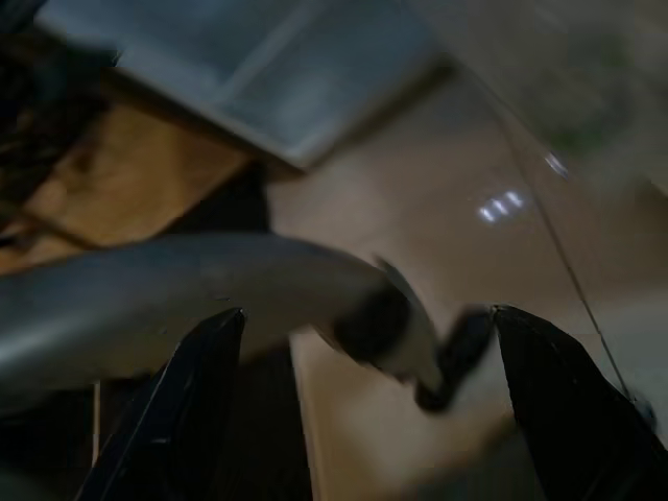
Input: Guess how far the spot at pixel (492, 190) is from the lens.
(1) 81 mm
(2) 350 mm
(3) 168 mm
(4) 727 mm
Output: 4
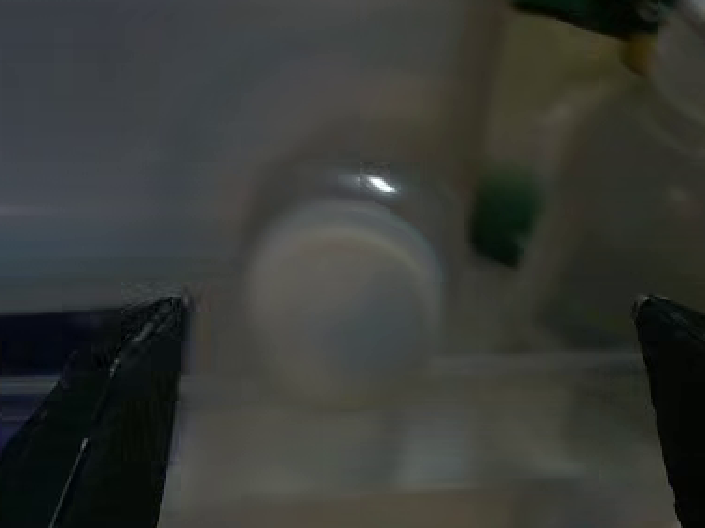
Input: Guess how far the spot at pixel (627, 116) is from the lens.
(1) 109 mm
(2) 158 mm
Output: 2
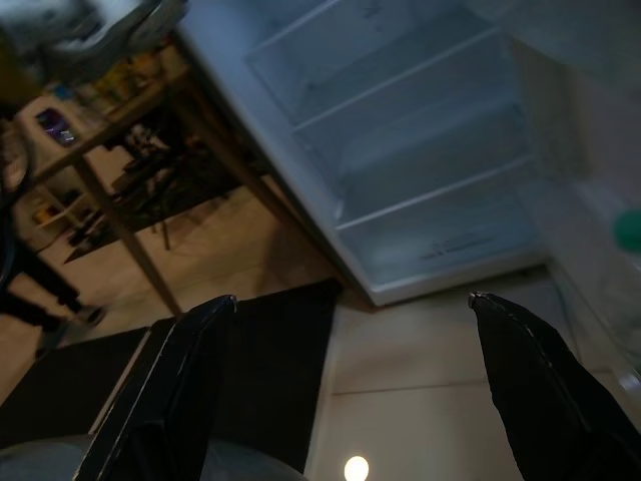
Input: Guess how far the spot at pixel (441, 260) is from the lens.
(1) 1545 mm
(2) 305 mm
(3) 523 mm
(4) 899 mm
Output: 4
